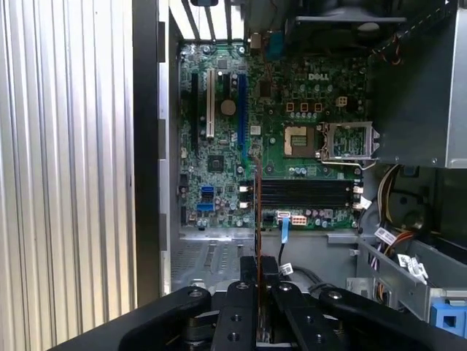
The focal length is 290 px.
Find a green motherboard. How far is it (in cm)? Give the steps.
Location: (252, 111)
Edge pixels: (271, 226), (273, 60)
Apparent size = √((273 − 271)² + (226 − 60)²) = 166 px
True size ≈ 21.9 cm
Distance from the camera = focal length × true size ÷ apparent size = 290 × 21.9 ÷ 166 = 38.3 cm
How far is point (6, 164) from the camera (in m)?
0.405
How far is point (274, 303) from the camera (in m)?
0.108
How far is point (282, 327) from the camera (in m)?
0.097
